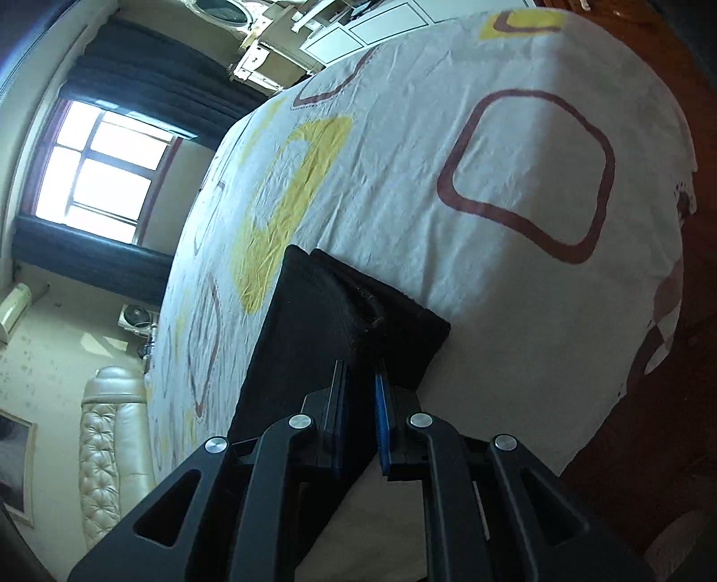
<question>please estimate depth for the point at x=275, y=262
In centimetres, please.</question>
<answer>24.2 cm.</answer>
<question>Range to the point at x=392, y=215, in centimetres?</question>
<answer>15.4 cm.</answer>
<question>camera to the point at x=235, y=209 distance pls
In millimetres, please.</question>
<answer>414 mm.</answer>
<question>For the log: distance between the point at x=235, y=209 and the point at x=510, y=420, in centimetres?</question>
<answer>46.7 cm.</answer>
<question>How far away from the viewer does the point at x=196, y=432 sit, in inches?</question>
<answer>14.0 in.</answer>
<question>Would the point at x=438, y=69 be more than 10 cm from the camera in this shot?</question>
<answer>Yes.</answer>
